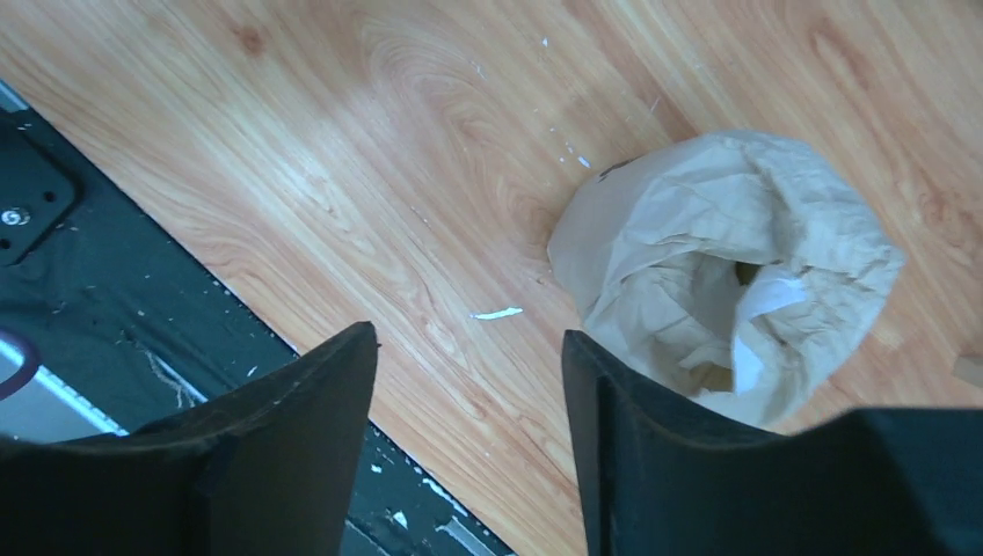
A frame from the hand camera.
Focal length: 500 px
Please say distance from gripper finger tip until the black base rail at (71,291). 28.7 cm.
